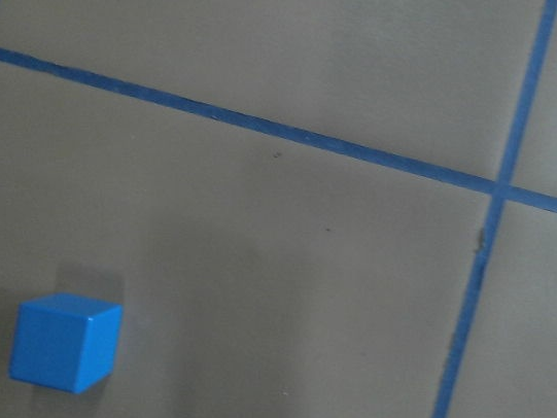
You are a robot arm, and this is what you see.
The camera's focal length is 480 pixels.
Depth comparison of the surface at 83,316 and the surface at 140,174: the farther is the surface at 140,174.
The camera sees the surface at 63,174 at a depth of 36 cm.
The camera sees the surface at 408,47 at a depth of 34 cm.
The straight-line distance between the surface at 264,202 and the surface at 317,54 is 12 cm.
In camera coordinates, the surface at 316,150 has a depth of 35 cm.
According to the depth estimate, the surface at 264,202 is 35 cm from the camera.
